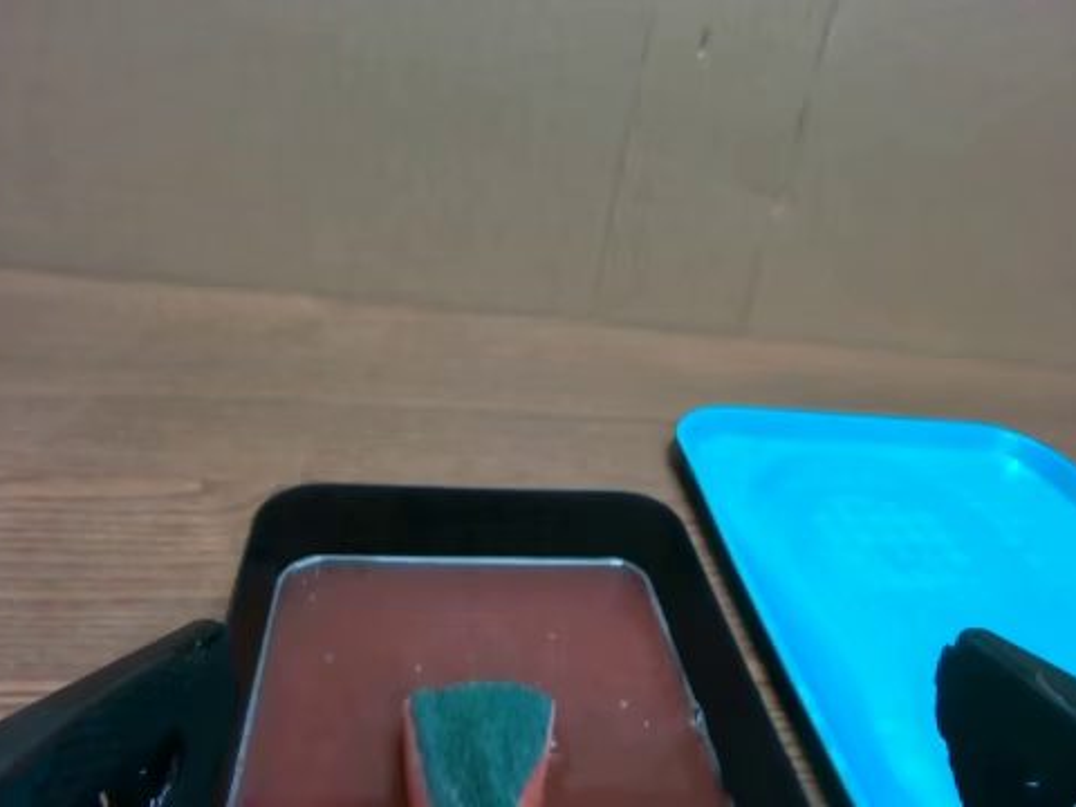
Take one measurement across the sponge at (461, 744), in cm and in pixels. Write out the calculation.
Real span ≈ 4.8 cm
Edge pixels: (404, 744), (550, 744)
Apparent span = 550 − 404 = 146 px
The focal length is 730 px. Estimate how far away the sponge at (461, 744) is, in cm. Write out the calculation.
Distance from the camera = focal length × real span ÷ apparent span = 730 × 4.8 ÷ 146 = 24.0 cm
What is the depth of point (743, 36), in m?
0.548
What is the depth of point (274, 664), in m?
0.279
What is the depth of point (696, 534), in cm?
40.6
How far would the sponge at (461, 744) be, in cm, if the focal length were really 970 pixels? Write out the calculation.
Distance from the camera = focal length × real span ÷ apparent span = 970 × 4.8 ÷ 146 = 31.9 cm
